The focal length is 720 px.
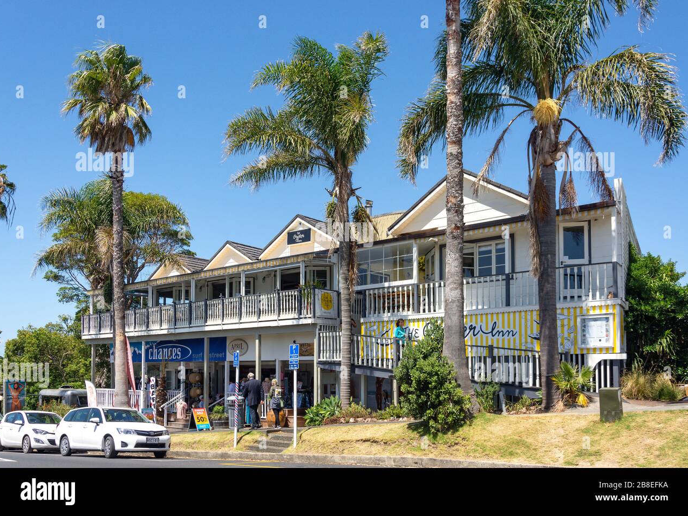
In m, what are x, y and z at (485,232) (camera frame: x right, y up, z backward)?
(4.49, 0.79, -22.70)

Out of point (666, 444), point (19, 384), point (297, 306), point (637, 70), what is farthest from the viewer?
point (19, 384)

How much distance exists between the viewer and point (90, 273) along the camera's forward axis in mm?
37974

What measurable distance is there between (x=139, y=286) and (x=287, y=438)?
15752 millimetres

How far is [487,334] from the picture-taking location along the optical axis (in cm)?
2089

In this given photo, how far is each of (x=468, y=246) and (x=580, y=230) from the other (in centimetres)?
383

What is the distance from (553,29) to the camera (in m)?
17.1

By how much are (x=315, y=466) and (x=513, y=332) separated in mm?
7383

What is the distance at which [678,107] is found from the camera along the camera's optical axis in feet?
52.4

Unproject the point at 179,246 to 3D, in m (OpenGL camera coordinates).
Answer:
(-9.30, 0.65, -40.50)

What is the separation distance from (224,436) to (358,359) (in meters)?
4.53

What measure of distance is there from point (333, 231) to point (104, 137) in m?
9.96

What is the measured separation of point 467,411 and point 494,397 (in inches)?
120

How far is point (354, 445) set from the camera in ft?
54.7

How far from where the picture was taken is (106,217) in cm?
3072

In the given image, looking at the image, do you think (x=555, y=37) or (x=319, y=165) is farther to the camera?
(x=319, y=165)

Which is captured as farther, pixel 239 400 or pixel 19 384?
pixel 19 384

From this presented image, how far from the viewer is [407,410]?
51.5ft

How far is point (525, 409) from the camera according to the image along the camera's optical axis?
670 inches

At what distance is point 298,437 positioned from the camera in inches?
725

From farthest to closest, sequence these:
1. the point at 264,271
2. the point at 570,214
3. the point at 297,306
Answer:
the point at 264,271 → the point at 297,306 → the point at 570,214

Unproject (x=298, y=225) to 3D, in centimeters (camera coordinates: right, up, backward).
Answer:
(-185, 131, -2928)
